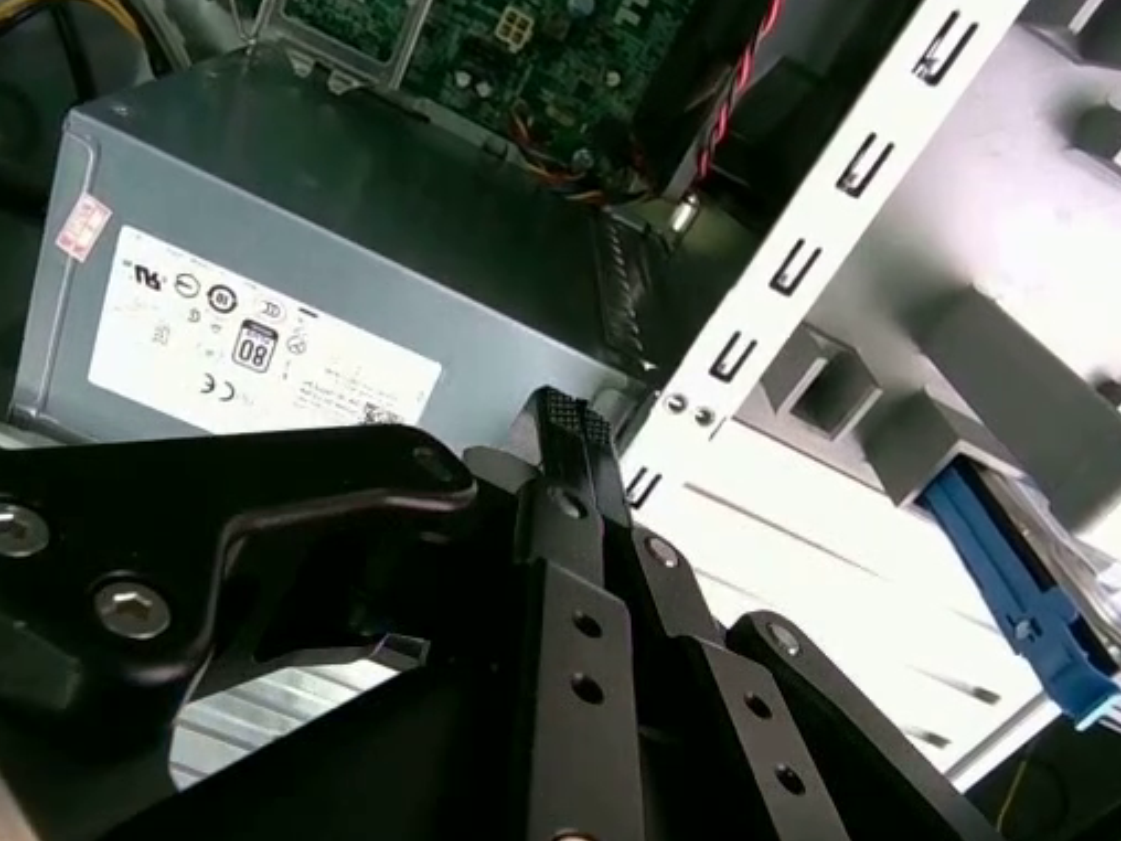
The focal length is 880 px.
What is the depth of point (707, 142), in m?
0.17
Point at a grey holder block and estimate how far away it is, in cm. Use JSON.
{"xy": [819, 382], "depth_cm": 35.2}
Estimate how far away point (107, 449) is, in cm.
8.8
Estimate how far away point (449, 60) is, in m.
0.29
